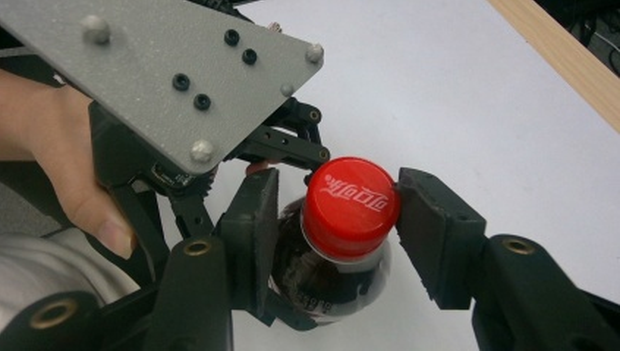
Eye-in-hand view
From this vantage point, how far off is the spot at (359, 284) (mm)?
About 136 mm.
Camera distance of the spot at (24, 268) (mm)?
About 286 mm.
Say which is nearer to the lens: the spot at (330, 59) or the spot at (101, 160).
The spot at (101, 160).
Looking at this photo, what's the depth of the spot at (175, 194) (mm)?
About 132 mm.
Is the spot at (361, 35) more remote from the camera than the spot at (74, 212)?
Yes.
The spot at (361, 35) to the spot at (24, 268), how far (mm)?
About 440 mm.
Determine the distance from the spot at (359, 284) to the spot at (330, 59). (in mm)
About 321 mm.
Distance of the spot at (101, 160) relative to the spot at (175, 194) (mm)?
About 29 mm.
